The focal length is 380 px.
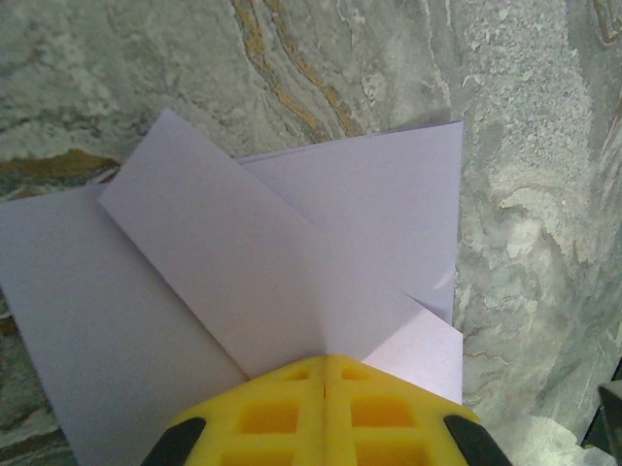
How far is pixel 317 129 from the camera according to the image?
74 mm

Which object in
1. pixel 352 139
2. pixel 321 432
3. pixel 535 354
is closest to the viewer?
pixel 321 432

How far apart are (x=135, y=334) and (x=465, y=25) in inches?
3.82

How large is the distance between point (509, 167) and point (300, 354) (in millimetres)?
90

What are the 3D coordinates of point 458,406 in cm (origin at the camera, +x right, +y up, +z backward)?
(2.5, -3.0, -6.6)

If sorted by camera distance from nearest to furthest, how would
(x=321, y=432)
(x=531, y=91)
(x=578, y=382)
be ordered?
(x=321, y=432) → (x=531, y=91) → (x=578, y=382)

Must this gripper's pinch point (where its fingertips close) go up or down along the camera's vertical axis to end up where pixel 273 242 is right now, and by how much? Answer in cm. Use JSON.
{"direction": "up", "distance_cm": 3.3}

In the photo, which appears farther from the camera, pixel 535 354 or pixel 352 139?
pixel 535 354

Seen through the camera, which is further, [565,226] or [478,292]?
[565,226]

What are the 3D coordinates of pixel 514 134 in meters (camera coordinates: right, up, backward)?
(0.062, 0.031, -0.118)

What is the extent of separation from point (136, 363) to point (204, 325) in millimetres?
12

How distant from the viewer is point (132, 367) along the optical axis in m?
0.061

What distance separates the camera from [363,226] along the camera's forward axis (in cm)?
8.4

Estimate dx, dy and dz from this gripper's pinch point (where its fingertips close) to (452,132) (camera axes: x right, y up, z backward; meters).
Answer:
(0.034, 0.061, -0.005)

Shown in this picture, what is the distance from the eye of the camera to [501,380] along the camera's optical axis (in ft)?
0.557

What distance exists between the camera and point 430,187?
0.096m

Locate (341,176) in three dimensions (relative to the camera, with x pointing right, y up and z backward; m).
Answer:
(0.005, 0.012, -0.078)

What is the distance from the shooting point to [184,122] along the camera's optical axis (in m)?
0.058

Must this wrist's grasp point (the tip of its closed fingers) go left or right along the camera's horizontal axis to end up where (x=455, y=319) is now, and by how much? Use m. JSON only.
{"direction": "right", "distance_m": 0.046}

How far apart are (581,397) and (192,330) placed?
1.044ft

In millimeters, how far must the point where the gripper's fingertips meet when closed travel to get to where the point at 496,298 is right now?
84

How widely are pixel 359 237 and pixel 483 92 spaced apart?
2.21 inches

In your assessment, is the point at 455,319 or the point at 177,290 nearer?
the point at 177,290

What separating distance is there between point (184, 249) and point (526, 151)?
0.379 ft

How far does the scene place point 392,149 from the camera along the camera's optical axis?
0.086 meters

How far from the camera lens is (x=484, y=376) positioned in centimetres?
15.7

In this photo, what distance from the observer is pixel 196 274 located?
6.2 cm
